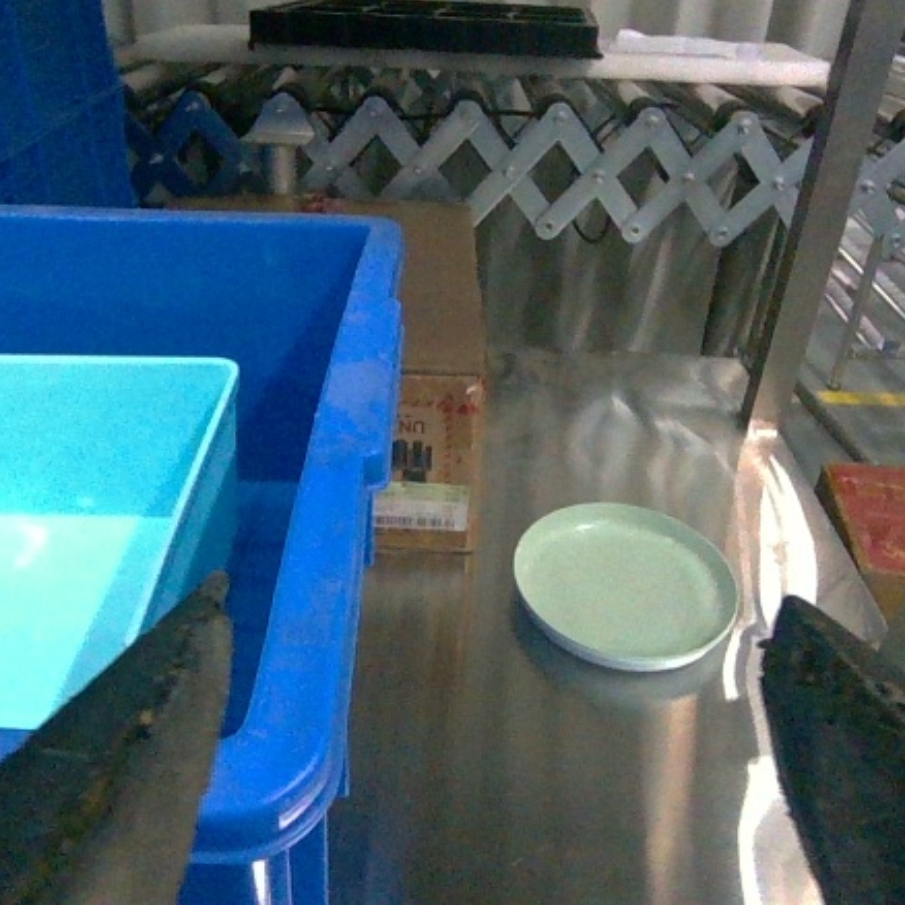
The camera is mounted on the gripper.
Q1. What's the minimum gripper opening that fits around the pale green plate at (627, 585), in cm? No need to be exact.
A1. 19 centimeters

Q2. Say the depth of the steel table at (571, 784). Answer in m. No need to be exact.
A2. 0.57 meters

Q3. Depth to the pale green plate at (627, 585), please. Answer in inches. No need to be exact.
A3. 29 inches

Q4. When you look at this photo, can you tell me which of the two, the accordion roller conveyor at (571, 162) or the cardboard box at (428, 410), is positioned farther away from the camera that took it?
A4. The accordion roller conveyor

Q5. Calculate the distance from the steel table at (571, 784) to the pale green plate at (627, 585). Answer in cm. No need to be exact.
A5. 22 centimeters

